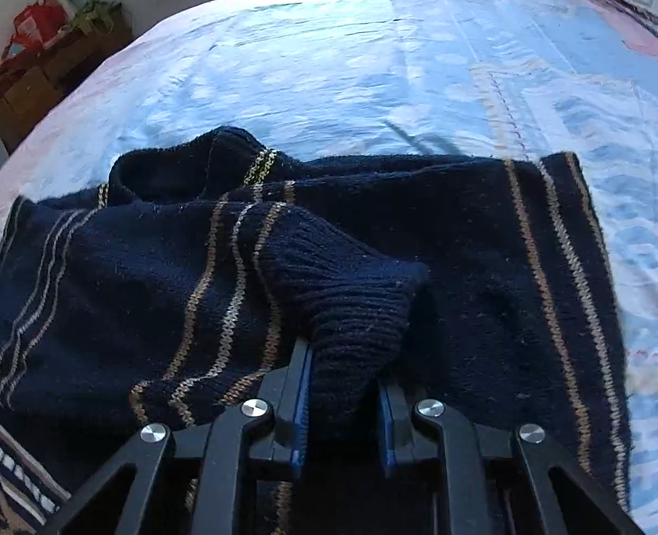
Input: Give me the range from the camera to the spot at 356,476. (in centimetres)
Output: 9.4 centimetres.
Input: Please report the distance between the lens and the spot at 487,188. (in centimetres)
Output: 13.3 centimetres.
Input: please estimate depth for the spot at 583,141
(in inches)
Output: 7.0 inches.
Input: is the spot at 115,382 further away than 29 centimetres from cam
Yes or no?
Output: No.
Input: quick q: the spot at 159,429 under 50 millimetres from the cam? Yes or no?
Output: No.
